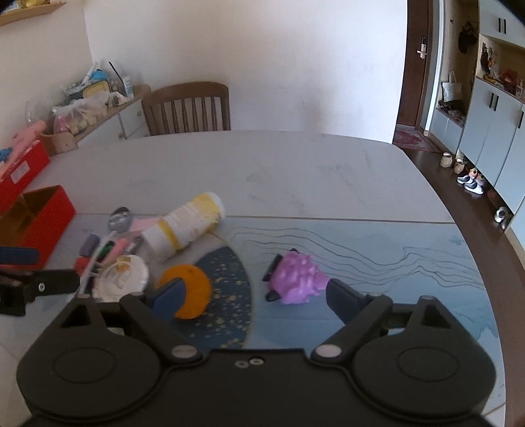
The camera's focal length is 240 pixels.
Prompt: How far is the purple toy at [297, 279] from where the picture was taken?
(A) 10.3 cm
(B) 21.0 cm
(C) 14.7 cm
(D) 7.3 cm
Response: (B)

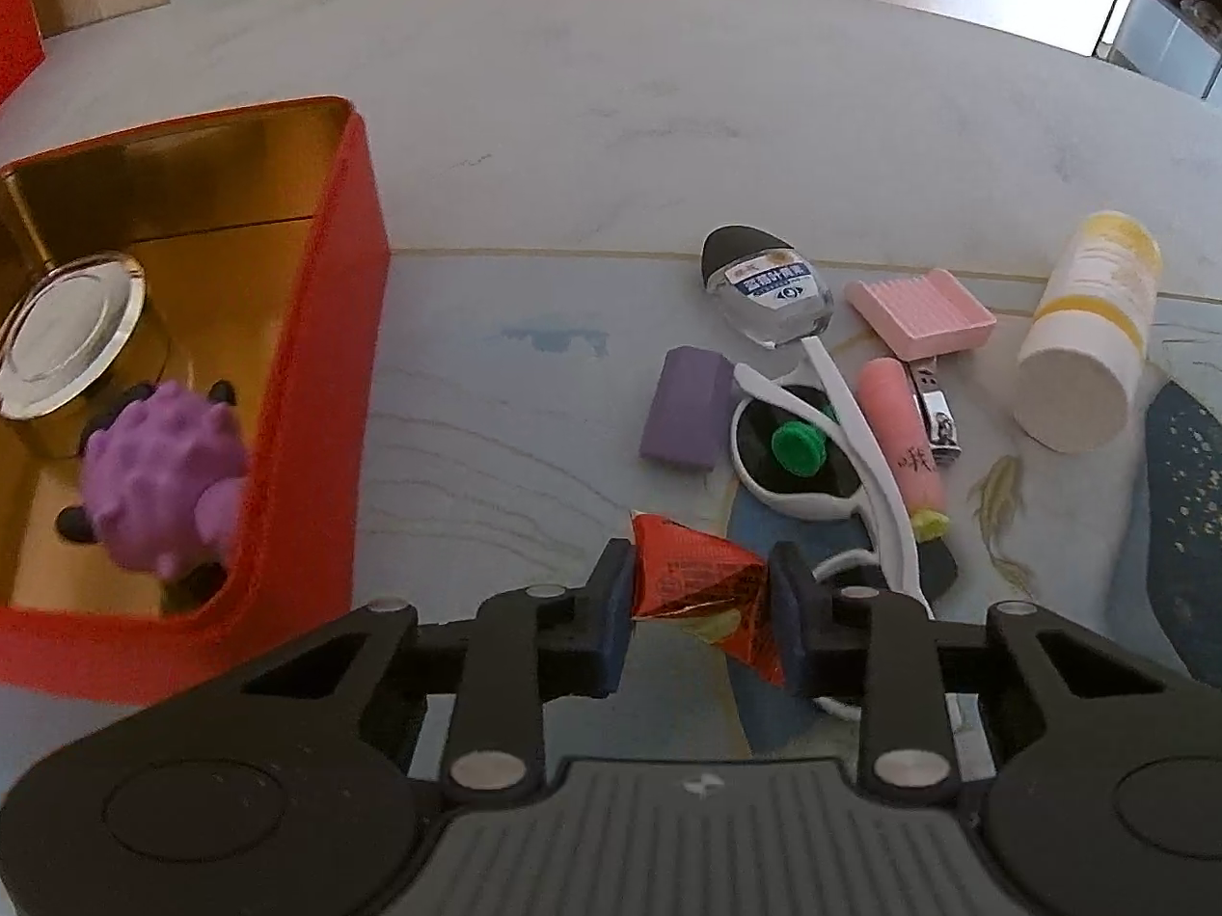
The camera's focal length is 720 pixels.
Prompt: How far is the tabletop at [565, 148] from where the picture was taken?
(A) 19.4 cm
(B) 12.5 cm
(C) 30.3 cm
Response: (C)

